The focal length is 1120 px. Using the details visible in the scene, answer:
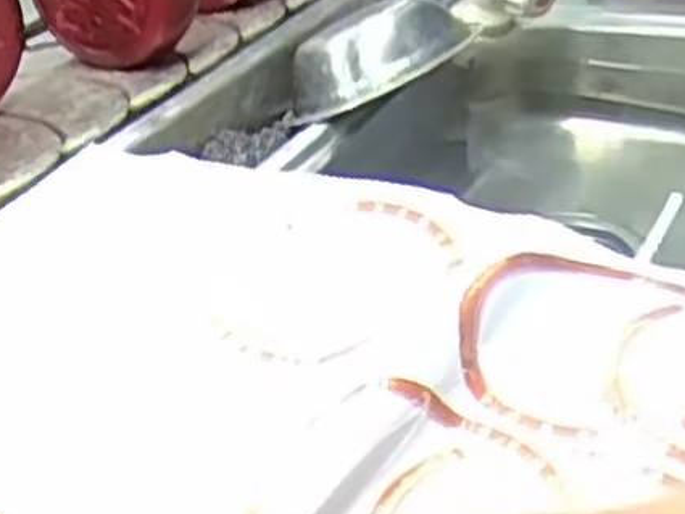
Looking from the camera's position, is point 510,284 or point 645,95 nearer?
point 510,284

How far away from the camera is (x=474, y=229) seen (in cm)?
63.5

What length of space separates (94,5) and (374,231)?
349 millimetres

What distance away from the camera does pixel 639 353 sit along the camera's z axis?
0.575 metres

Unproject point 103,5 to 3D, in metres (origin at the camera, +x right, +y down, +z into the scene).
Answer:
(-0.185, -0.195, 0.858)

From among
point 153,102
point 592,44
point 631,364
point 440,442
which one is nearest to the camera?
point 440,442

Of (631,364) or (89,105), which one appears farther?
(89,105)

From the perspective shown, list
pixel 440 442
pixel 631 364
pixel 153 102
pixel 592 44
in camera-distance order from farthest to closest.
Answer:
1. pixel 592 44
2. pixel 153 102
3. pixel 631 364
4. pixel 440 442

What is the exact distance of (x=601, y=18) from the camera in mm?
1001

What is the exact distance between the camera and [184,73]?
2.786 ft

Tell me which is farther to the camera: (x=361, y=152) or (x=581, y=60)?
(x=581, y=60)

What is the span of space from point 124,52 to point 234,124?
114mm

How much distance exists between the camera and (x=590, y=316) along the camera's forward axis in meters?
0.584

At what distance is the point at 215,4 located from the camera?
3.317 ft

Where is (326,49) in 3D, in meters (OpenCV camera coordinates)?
(-0.013, -0.163, 0.878)

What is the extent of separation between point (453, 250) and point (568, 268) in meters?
0.063

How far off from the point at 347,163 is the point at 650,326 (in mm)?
322

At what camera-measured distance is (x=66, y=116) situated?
840mm

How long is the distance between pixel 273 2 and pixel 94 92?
0.704 feet

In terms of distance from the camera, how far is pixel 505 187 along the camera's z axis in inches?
40.31

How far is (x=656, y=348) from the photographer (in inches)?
22.58

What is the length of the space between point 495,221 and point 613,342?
9.8 cm

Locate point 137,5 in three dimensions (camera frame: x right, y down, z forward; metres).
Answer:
(-0.155, -0.191, 0.839)
